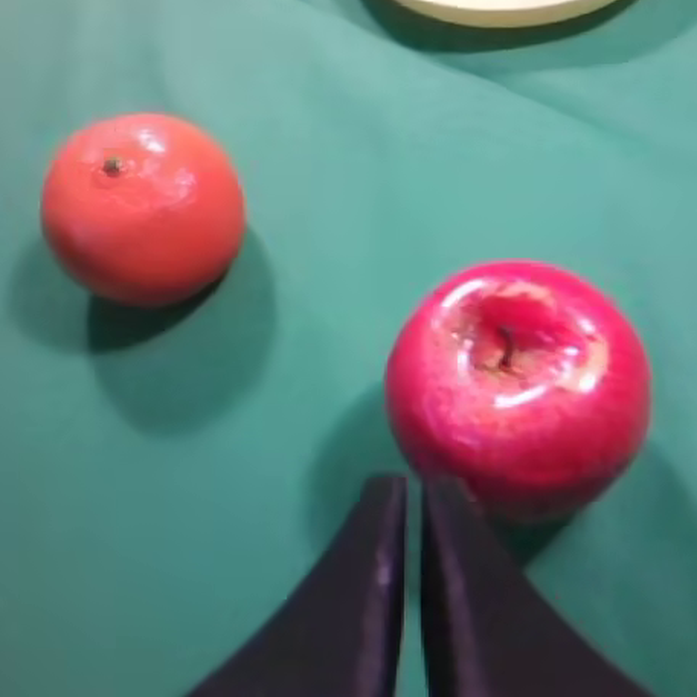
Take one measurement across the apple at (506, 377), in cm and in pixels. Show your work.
Real size ≈ 7.4 cm
Edge pixels: (406, 322), (638, 451)
Apparent size = √((638 - 406)² + (451 - 322)²) = 265 px
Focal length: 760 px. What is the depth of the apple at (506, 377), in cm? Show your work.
Depth = focal length × real size / apparent size = 760 × 7.4 / 265 = 21.2 cm
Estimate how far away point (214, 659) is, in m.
0.253
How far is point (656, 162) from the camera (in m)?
0.308
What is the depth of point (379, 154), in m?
0.329
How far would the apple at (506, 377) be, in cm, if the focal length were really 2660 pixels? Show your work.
Depth = focal length × real size / apparent size = 2660 × 7.4 / 265 = 74.3 cm
